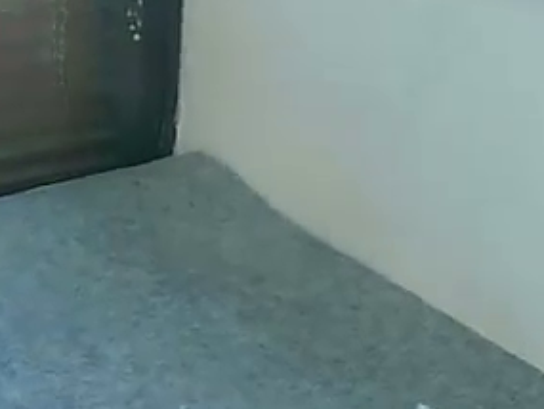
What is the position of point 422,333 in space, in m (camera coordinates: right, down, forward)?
(0.096, 0.082, 0.545)

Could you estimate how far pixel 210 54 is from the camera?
69.9 centimetres

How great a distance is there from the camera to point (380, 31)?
1.829 ft

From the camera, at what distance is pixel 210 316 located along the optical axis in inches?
21.33

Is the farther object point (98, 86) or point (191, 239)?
point (98, 86)

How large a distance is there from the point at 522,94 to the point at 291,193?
0.727ft

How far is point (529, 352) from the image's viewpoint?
524 mm

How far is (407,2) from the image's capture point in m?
0.54

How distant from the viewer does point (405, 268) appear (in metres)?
0.59

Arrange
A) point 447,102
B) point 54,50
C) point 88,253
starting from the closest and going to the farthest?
point 447,102 → point 88,253 → point 54,50

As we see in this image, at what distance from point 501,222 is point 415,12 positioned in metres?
0.14

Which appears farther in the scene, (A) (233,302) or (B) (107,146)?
(B) (107,146)

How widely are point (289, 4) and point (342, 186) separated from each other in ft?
0.43

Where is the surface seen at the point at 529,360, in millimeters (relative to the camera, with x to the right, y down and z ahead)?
(158, 95, 525)

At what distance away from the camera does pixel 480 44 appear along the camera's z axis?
0.50m

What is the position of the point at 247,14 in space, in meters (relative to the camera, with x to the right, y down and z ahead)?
(-0.019, -0.141, 0.653)

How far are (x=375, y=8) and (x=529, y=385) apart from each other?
0.824 feet

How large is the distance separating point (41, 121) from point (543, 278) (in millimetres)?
409

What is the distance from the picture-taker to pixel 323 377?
19.53 inches

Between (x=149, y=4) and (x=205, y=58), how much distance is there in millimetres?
60

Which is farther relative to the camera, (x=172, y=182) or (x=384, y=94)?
(x=172, y=182)

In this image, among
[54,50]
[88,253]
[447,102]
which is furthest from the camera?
[54,50]

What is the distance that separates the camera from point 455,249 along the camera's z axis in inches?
21.69
